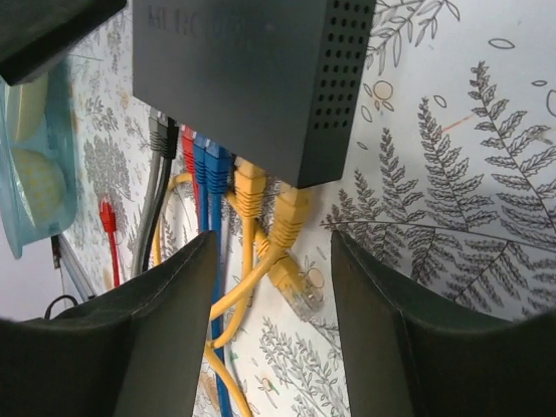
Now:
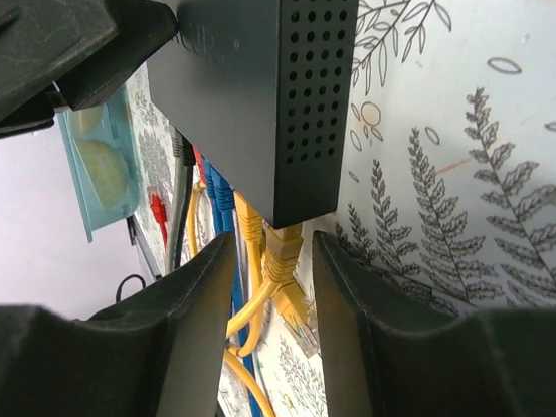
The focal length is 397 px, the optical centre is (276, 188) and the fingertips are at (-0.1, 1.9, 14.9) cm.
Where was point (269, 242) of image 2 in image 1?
[278, 211]
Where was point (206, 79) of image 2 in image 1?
[223, 65]
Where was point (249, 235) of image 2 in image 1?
[248, 212]
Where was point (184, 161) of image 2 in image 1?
[165, 154]
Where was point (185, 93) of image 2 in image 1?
[190, 83]
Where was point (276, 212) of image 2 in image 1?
[301, 172]
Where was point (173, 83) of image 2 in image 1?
[174, 74]
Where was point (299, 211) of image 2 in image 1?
[318, 173]
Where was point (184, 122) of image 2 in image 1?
[179, 112]
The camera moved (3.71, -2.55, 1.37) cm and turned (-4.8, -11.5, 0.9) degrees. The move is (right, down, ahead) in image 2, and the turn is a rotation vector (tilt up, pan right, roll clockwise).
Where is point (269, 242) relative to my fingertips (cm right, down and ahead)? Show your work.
In image 1: (278, 211)
Lens distortion: small
Corrected for the turn = (278, 211) rotated by (4.8, 11.5, -0.9) degrees = (359, 177)
Disparity in x = 359 − 269 = 90 px
Pixels from centre = 359 − 276 = 83 px
Depth = (focal length × move right − pixels from centre × move ahead) ÷ disparity = (397 × 3.71 − 83 × 1.37) ÷ 90 = (1472.87 − 113.71) ÷ 90 = 1359.16 ÷ 90 = 15.1 cm
Right of the camera = (x − centre x) × depth ÷ focal length = (269 − 276) × 15.1 ÷ 397 = -0.3 cm
Down from the camera = (y − centre y) × depth ÷ focal length = (242 − 188) × 15.1 ÷ 397 = 2.1 cm
From the fingertips = (right, down, depth) − fingertips = (-0.3, 2.1, 15.1) − (-0.1, 1.9, 14.9) = (-0.2, 0.2, 0.2) cm
Is that point where the fingertips would close? yes
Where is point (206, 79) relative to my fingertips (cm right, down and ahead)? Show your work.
In image 1: (223, 65)
Lens distortion: small
Corrected for the turn = (223, 65) rotated by (4.8, 11.5, -0.9) degrees = (300, 29)
Disparity in x = 300 − 206 = 94 px
Pixels from centre = 300 − 276 = 24 px
Depth = (focal length × move right − pixels from centre × move ahead) ÷ disparity = (397 × 3.71 − 24 × 1.37) ÷ 94 = (1472.87 − 32.88) ÷ 94 = 1439.99 ÷ 94 = 15.3 cm
Right of the camera = (x − centre x) × depth ÷ focal length = (206 − 276) × 15.3 ÷ 397 = -2.7 cm
Down from the camera = (y − centre y) × depth ÷ focal length = (79 − 188) × 15.3 ÷ 397 = -4.2 cm
From the fingertips = (right, down, depth) − fingertips = (-2.7, -4.2, 15.3) − (-0.1, 1.9, 14.9) = (-2.6, -6.1, 0.4) cm
Is that point where the fingertips would close? no
